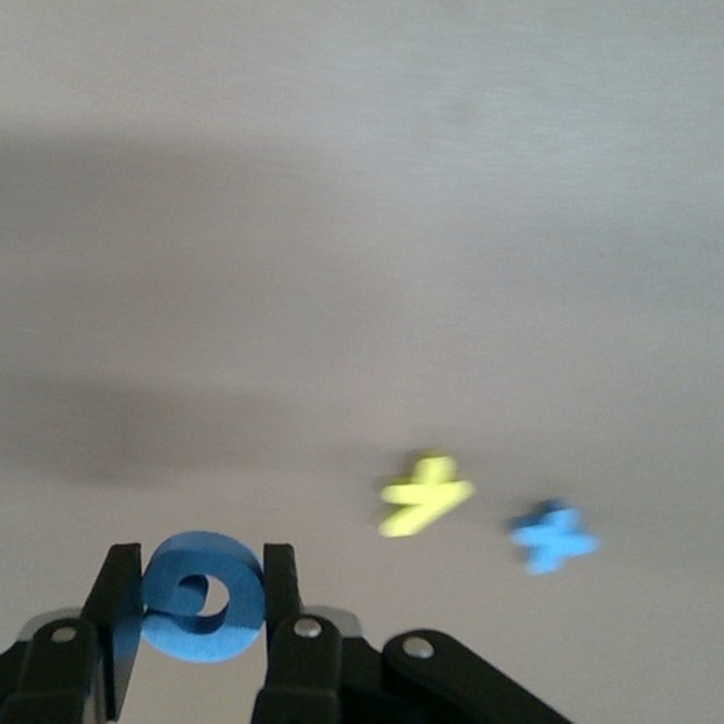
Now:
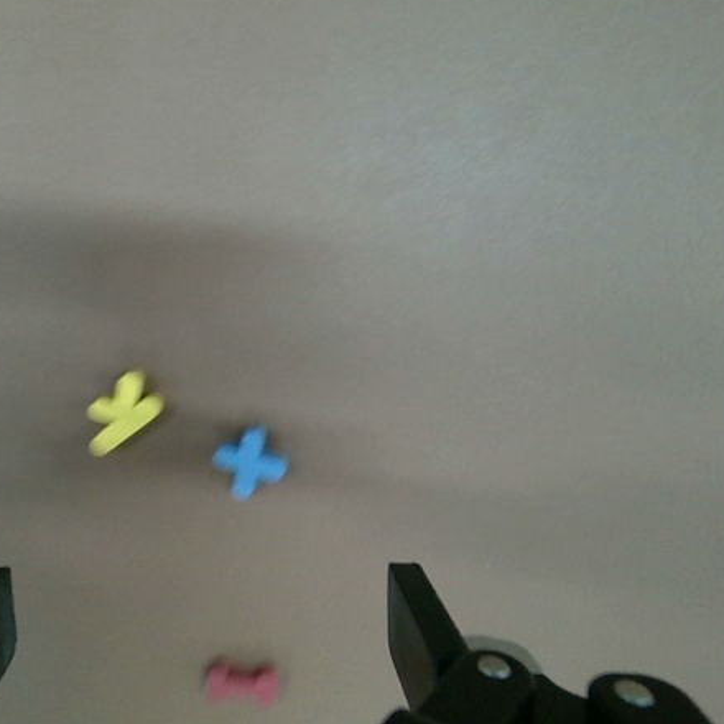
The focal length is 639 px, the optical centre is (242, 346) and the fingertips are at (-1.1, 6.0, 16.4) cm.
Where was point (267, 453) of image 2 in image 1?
[574, 528]
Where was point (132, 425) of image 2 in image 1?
[442, 508]
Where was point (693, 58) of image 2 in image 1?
out of view
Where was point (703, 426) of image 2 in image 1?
out of view
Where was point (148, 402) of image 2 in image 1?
[456, 486]
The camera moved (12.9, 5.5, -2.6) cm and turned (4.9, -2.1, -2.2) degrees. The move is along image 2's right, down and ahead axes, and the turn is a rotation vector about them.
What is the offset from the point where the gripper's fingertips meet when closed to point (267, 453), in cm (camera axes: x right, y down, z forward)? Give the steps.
In image 1: (574, 528)
Lens distortion: small
Corrected for the turn = (574, 528) rotated by (-4.9, 2.1, 2.2) degrees = (606, 607)
Parallax in x = 606 - 267 = 339 px
Pixels from centre = 606 - 242 = 364 px
Depth = (focal length * move right - pixels from centre * move ahead) / parallax = (639 * 12.9 - 364 * (-2.6)) / 339 = (8243.1 - (-946.4)) / 339 = 9189.5 / 339 = 27.1 cm
Right of the camera = (x - centre x) * depth / focal length = (267 - 242) * 27.1 / 639 = 1.1 cm
Down from the camera = (y - centre y) * depth / focal length = (453 - 346) * 27.1 / 639 = 4.5 cm
From the fingertips = (right, down, depth) - fingertips = (1.1, 4.5, 27.1) - (-1.1, 6.0, 16.4) = (2.2, -1.5, 10.7) cm
Would the fingertips close on that exact spot? no
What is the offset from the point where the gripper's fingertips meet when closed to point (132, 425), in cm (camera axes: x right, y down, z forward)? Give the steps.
In image 1: (442, 508)
Lens distortion: small
Corrected for the turn = (442, 508) rotated by (-4.9, 2.1, 2.2) degrees = (466, 578)
Parallax in x = 466 - 132 = 334 px
Pixels from centre = 466 - 242 = 224 px
Depth = (focal length * move right - pixels from centre * move ahead) / parallax = (639 * 12.9 - 224 * (-2.6)) / 334 = (8243.1 - (-582.4)) / 334 = 8825.5 / 334 = 26.4 cm
Right of the camera = (x - centre x) * depth / focal length = (132 - 242) * 26.4 / 639 = -4.5 cm
Down from the camera = (y - centre y) * depth / focal length = (425 - 346) * 26.4 / 639 = 3.3 cm
From the fingertips = (right, down, depth) - fingertips = (-4.5, 3.3, 26.4) - (-1.1, 6.0, 16.4) = (-3.4, -2.7, 10.0) cm
Would the fingertips close on that exact spot? no
